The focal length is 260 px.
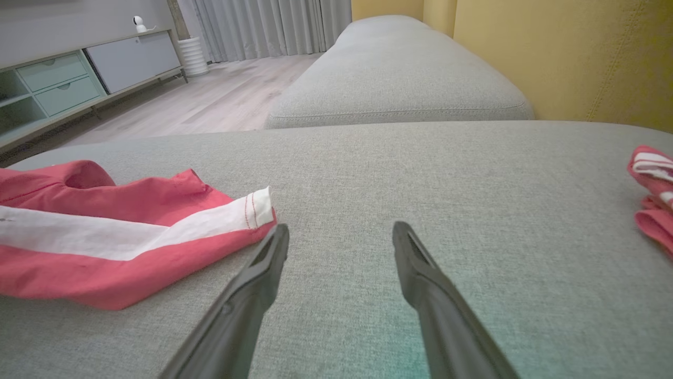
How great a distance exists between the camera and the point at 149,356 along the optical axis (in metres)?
0.129

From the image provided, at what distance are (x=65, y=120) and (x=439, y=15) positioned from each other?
2.693 meters

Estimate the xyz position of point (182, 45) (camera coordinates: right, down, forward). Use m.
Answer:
(-1.601, -1.717, 2.618)

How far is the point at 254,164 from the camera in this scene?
0.873 feet

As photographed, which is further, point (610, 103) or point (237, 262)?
point (610, 103)

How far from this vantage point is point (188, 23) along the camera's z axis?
2918 millimetres

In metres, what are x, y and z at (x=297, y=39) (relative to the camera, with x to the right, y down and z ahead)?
(-0.492, -2.132, 3.185)

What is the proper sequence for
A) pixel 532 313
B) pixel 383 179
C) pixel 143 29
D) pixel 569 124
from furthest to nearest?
1. pixel 143 29
2. pixel 569 124
3. pixel 383 179
4. pixel 532 313

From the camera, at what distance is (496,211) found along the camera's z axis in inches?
7.11

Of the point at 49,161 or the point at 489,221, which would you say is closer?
the point at 489,221

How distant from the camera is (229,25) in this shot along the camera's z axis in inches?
125.63

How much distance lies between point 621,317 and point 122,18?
3.467 meters

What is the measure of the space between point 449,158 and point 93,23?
10.242 ft

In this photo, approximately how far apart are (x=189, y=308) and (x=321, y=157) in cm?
17.5

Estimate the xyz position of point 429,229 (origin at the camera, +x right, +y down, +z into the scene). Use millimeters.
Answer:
(61, 13, 172)

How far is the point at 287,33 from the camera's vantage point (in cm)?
316.6

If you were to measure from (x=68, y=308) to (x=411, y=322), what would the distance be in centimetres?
20.8

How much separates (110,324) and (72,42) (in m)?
2.894

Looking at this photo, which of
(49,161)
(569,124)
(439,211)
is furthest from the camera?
(49,161)

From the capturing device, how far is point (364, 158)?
254mm

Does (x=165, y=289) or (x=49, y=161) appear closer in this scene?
(x=165, y=289)

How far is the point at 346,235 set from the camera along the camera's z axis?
175mm

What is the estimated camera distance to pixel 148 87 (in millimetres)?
2664
